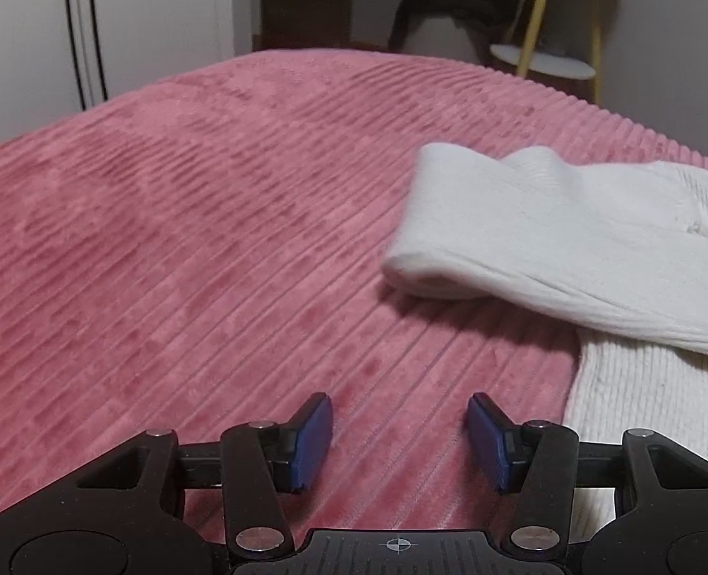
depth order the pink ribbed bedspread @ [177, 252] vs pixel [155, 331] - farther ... The pink ribbed bedspread @ [177, 252]
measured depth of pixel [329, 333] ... 19.4 cm
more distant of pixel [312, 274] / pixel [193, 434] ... Pixel [312, 274]
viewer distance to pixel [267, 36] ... 270.7 cm
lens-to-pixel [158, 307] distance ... 20.8 cm
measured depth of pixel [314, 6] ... 232.4 cm
